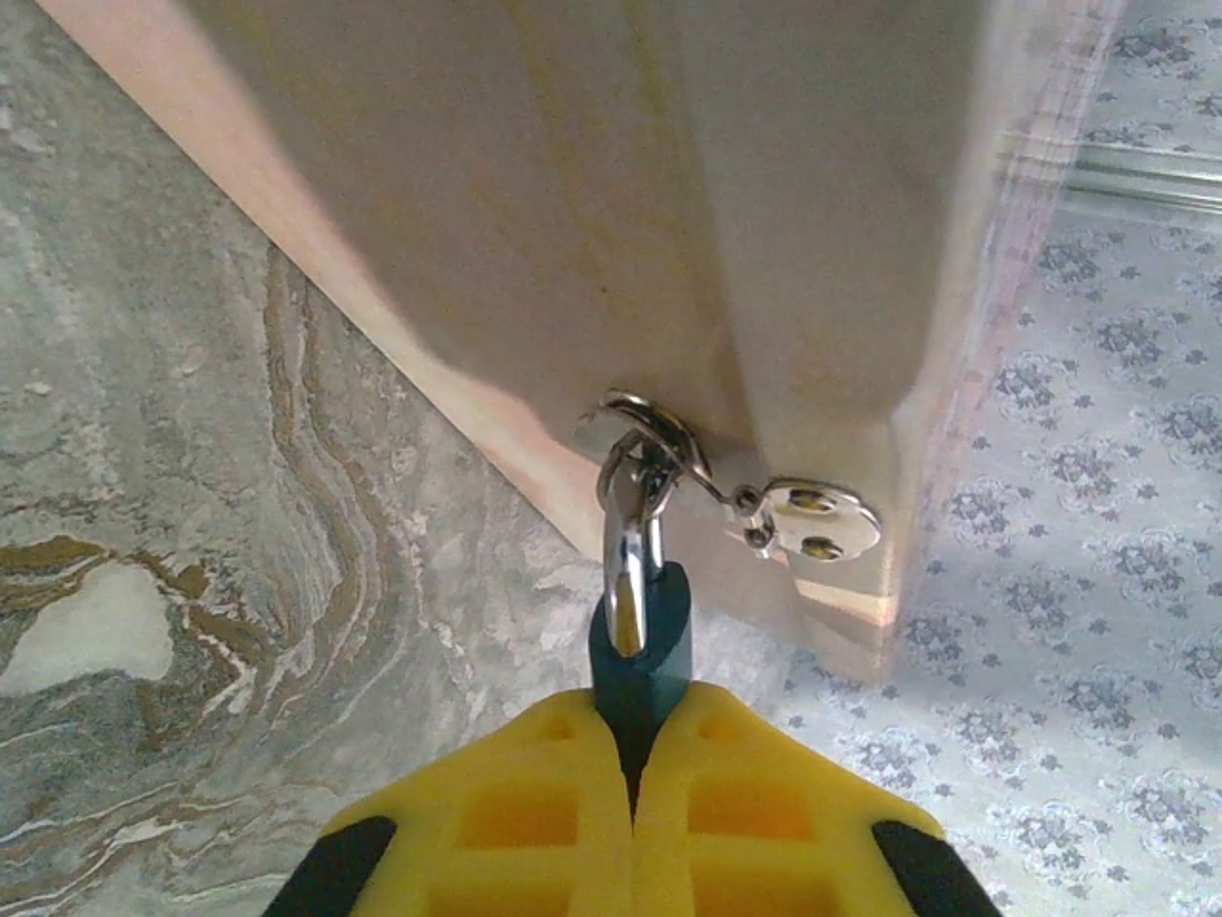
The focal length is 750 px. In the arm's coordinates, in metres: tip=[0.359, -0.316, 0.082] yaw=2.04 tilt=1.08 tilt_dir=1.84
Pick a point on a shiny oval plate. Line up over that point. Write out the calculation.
Shiny oval plate: pixel (816, 520)
Spot straight below the gripper: (278, 568)
Error right in the picture ≈ 0.030 m
Error up in the picture ≈ 0.019 m
Picture right, in the arm's axes = (cos(yaw), sin(yaw)) = (cos(2.04), sin(2.04)) = (-0.452, 0.892)
Picture up, in the arm's axes = (-sin(yaw), cos(yaw)) = (-0.892, -0.452)
Move = error right * picture right + error up * picture up = 0.030 * (-0.452, 0.892) + 0.019 * (-0.892, -0.452) = (-0.031, 0.018) m
Goal = tip + move = (0.359, -0.316) + (-0.031, 0.018) = (0.328, -0.298) m
Length of the move = sqrt((-0.031)^2 + 0.018^2) = 0.036 m
Already lined up (within 0.02 m)? 0.036 >= 0.02, so no
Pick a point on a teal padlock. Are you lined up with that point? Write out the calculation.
Teal padlock: pixel (642, 658)
Spot straight below the gripper: (278, 568)
Error right in the picture ≈ -0.001 m
Error up in the picture ≈ 0.017 m (measured in the arm's xy plane; from this camera angle, the point appears below the landing spot)
Picture right, in the arm's axes = (cos(yaw), sin(yaw)) = (cos(2.04), sin(2.04)) = (-0.452, 0.892)
Picture up, in the arm's axes = (-sin(yaw), cos(yaw)) = (-0.892, -0.452)
Move = error right * picture right + error up * picture up = -0.001 * (-0.452, 0.892) + 0.017 * (-0.892, -0.452) = (-0.015, -0.009) m
Goal = tip + move = (0.359, -0.316) + (-0.015, -0.009) = (0.344, -0.325) m
Length of the move = sqrt((-0.015)^2 + (-0.009)^2) = 0.017 m
Lined up (within 0.02 m)? 0.017 < 0.02, so yes
